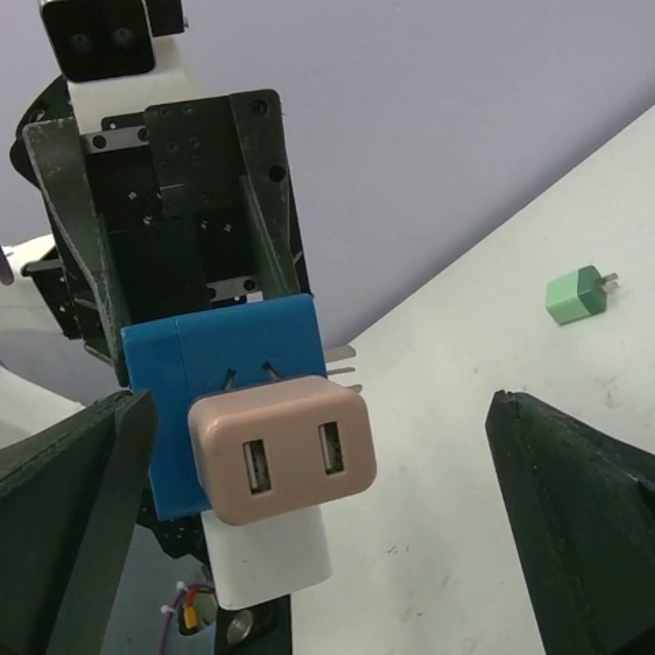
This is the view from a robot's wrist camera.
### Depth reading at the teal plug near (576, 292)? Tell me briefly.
It's 52 cm away.

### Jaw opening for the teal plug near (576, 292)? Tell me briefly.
roughly 4 cm

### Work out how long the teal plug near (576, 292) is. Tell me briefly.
Around 6 cm long.

